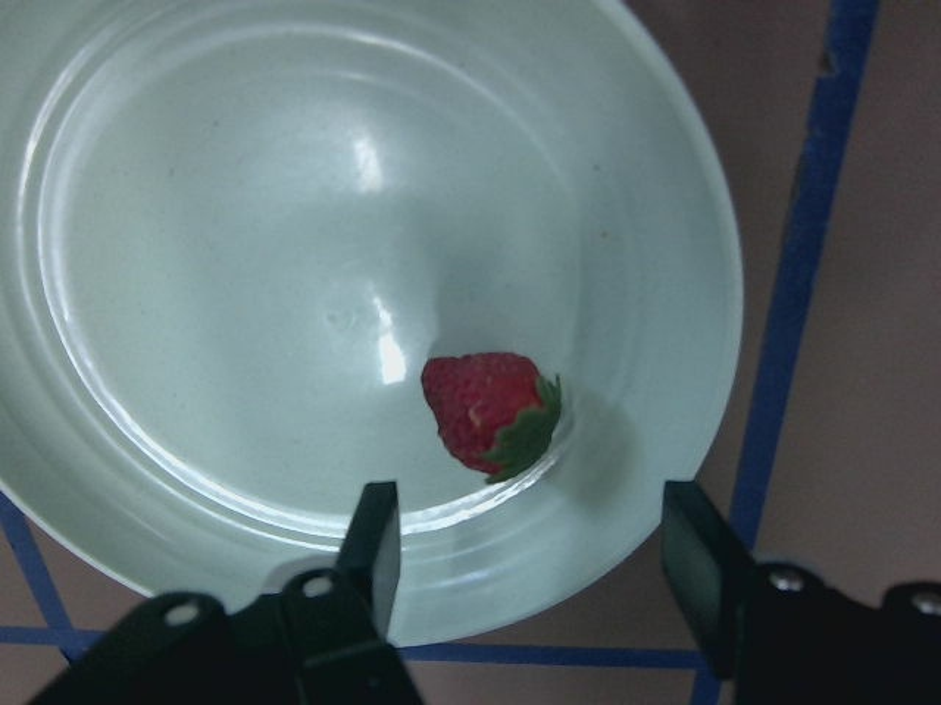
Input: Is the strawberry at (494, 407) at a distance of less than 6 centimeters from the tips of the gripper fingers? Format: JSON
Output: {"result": true}
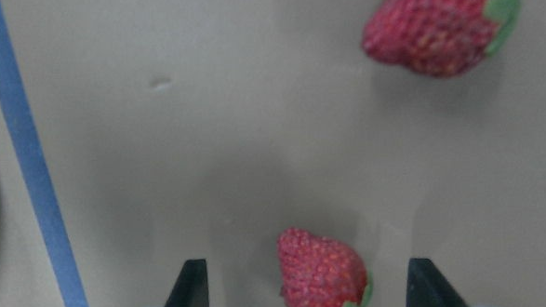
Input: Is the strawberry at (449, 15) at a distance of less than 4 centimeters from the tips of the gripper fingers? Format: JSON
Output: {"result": false}
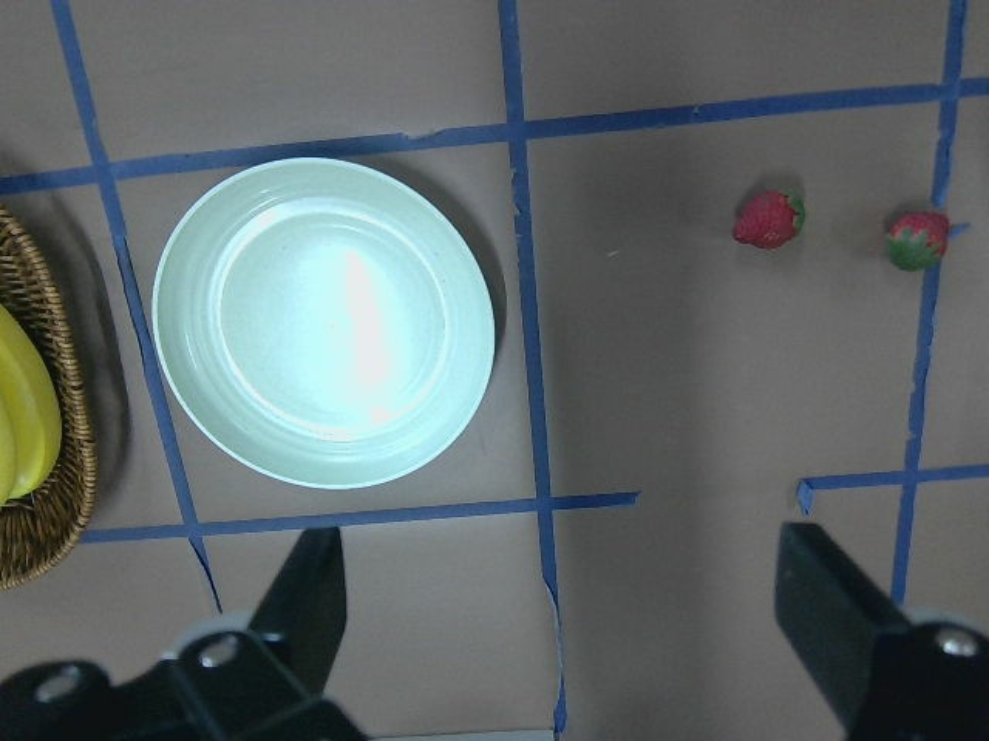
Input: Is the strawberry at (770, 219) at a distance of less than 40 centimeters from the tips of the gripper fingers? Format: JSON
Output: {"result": true}
